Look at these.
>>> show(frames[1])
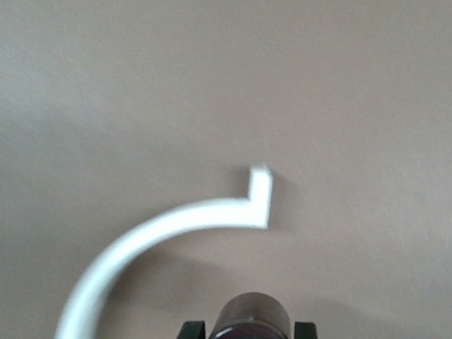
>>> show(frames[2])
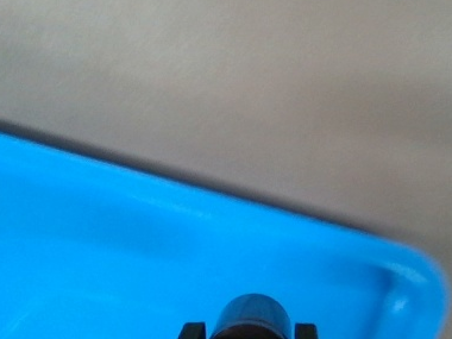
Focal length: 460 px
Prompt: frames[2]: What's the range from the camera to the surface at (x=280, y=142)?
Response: 27.2 centimeters, roughly.

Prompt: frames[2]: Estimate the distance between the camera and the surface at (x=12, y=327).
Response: I'd estimate 32.4 centimeters.

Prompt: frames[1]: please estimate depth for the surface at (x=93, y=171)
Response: Somewhere near 24.4 centimeters.

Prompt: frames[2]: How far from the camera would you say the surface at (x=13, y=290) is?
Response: Its depth is about 31.7 centimeters.

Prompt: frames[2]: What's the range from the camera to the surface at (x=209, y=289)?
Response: 29.6 centimeters, roughly.

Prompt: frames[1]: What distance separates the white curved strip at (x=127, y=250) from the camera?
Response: The camera is 21.6 centimeters from the white curved strip at (x=127, y=250).

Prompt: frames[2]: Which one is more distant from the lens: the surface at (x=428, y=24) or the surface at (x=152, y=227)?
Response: The surface at (x=152, y=227) lies farther out.

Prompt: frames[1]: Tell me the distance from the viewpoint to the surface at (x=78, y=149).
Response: Somewhere near 24.5 centimeters.

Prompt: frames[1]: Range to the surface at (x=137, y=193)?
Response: Approximately 24.2 centimeters.

